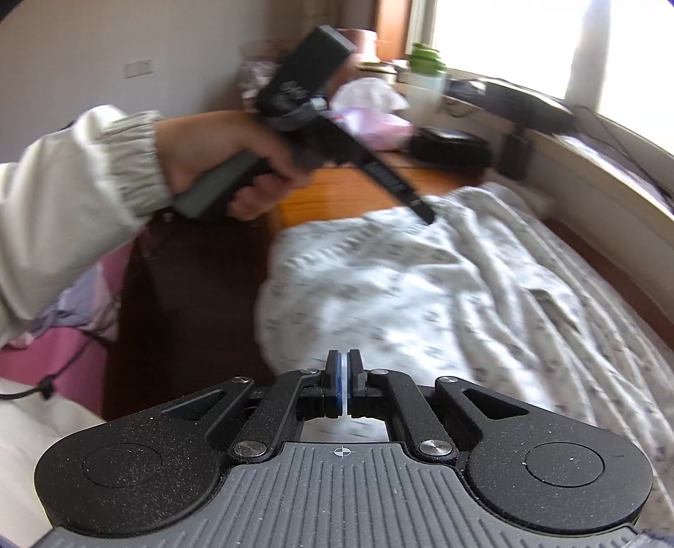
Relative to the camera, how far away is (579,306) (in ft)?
0.722

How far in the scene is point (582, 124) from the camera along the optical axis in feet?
1.264

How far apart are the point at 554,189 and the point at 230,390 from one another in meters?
0.503

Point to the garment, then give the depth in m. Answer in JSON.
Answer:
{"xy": [421, 295], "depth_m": 0.222}

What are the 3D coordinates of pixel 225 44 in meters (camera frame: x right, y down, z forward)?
(-0.638, -1.268, 1.250)

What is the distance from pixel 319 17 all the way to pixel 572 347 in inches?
58.77

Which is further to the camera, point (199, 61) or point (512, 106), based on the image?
point (199, 61)

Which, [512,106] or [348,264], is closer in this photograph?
[348,264]

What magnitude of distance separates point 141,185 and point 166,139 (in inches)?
1.59

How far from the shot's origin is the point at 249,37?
1258 millimetres

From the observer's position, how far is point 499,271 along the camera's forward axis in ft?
0.800

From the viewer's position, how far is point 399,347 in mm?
187

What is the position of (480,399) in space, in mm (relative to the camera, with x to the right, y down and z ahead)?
(38, 33, 79)

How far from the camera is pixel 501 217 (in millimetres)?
318

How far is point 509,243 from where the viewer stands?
290mm

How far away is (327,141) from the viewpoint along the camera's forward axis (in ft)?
0.662

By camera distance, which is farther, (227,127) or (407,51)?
(407,51)

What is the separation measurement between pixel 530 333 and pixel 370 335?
118mm
